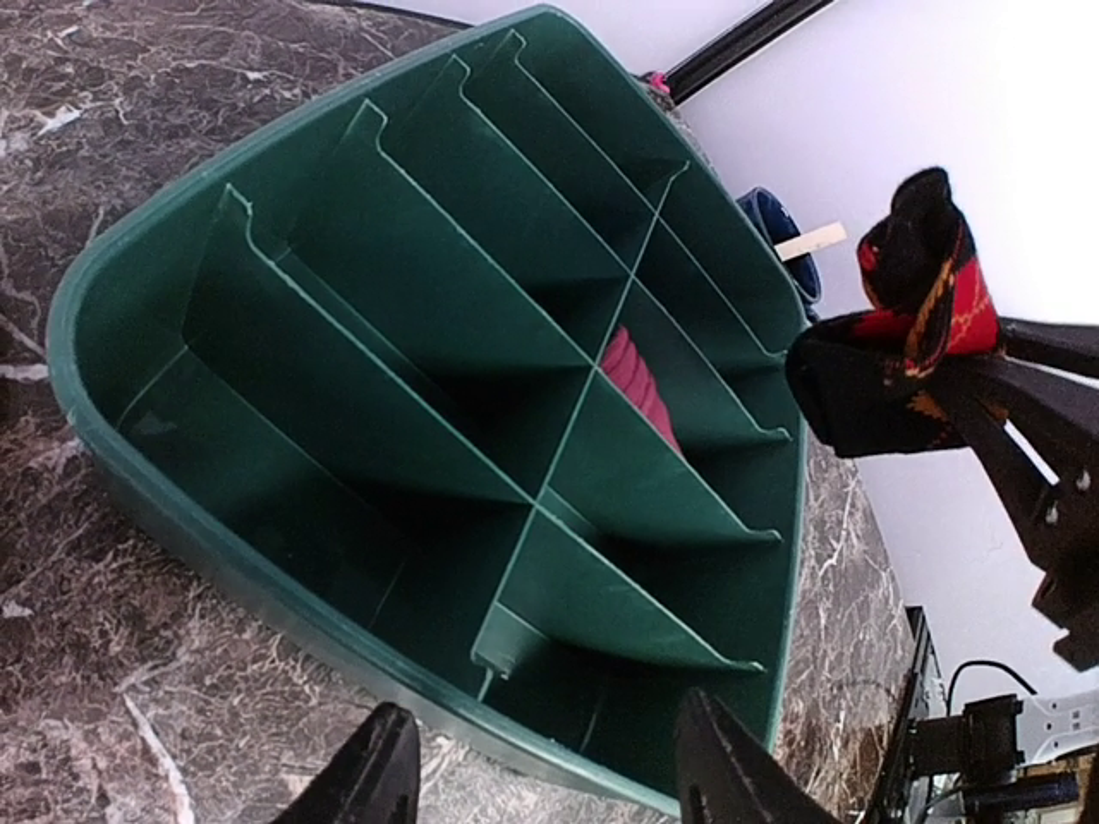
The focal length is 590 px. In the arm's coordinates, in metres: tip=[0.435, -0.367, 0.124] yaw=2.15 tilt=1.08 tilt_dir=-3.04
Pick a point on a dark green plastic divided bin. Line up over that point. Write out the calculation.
Dark green plastic divided bin: at (330, 378)
Where the gripper would land: (461, 717)
Error right in the picture ~ -0.026 m
Error up in the picture ~ 0.084 m
Picture right, in the arm's axes = (cos(yaw), sin(yaw)) = (cos(2.15), sin(2.15)) = (-0.547, 0.837)
Picture up, in the arm's axes = (-sin(yaw), cos(yaw)) = (-0.837, -0.547)
Move = error right * picture right + error up * picture up = -0.026 * (-0.547, 0.837) + 0.084 * (-0.837, -0.547) = (-0.056, -0.068) m
Target = tip + move = (0.435, -0.367) + (-0.056, -0.068) = (0.379, -0.435) m
Length of the move = sqrt((-0.056)**2 + (-0.068)**2) = 0.088 m
Already lined up (within 0.02 m)? 0.088 >= 0.02, so no
